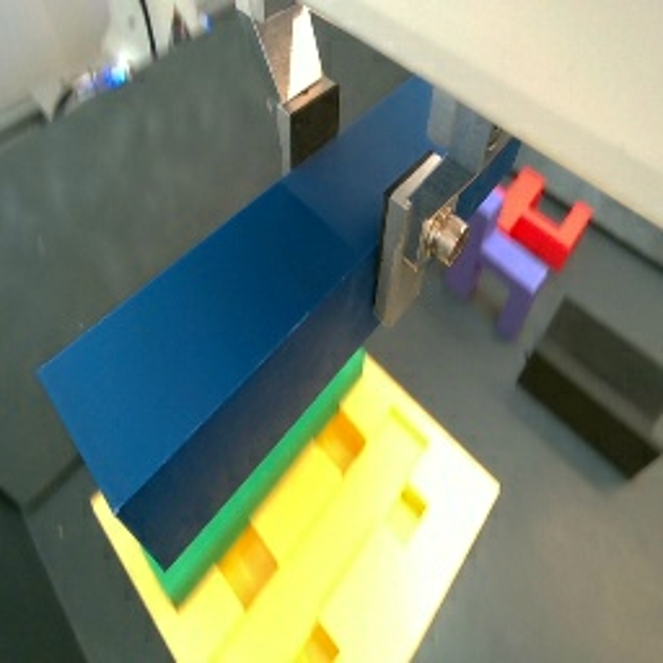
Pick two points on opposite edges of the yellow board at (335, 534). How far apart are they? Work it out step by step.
Actual size ≈ 25.8 cm
Endpoints: (156, 626), (477, 463)
Size in pixels = √((477 − 156)² + (626 − 463)²) = 360 px
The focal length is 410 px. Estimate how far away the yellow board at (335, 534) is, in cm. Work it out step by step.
Distance from the camera = focal length × actual size / size in pixels = 410 × 25.8 / 360 = 29.4 cm
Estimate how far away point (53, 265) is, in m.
0.364
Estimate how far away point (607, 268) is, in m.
0.497
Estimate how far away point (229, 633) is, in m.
0.279
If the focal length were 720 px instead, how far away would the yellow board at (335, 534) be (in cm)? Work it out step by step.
Distance from the camera = focal length × actual size / size in pixels = 720 × 25.8 / 360 = 51.6 cm
